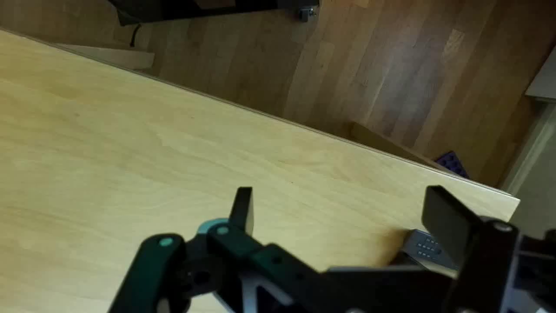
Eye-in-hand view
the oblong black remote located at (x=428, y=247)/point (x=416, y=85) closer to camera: The oblong black remote located at (x=428, y=247)
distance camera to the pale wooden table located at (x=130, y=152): 48 centimeters
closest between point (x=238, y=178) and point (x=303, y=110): Point (x=238, y=178)
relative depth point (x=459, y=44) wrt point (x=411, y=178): 71 centimeters
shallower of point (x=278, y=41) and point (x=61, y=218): Point (x=61, y=218)
